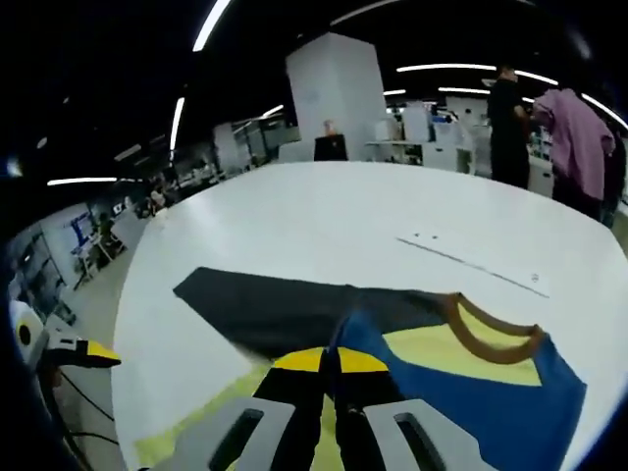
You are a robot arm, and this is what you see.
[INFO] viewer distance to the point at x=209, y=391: 166mm
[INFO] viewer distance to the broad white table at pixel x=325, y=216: 487mm
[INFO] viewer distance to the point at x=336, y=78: 2000mm
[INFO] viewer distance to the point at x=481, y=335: 163mm
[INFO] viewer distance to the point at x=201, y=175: 4096mm
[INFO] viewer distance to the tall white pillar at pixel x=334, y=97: 2178mm
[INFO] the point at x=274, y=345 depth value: 206mm
